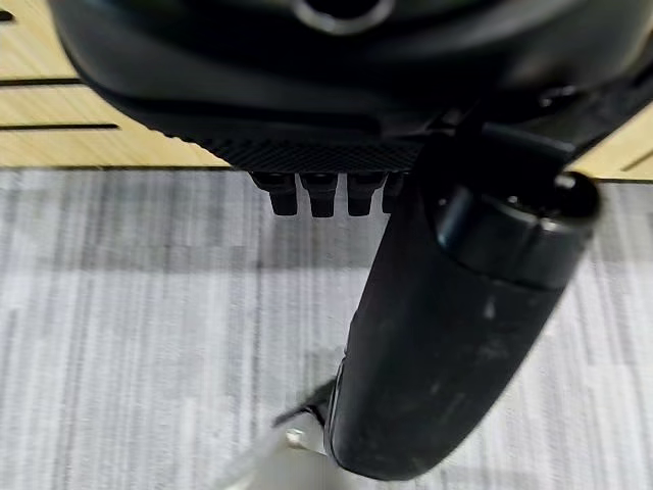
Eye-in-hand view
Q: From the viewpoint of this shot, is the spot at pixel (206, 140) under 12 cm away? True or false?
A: true
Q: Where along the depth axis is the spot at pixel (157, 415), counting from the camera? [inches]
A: Roughly 21 in from the viewpoint.
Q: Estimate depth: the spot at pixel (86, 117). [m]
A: 0.44 m from the camera.
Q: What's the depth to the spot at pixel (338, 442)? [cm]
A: Around 9 cm.
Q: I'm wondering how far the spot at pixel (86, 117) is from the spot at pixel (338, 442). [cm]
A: Approximately 56 cm.
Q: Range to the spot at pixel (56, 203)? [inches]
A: That's 24 in.
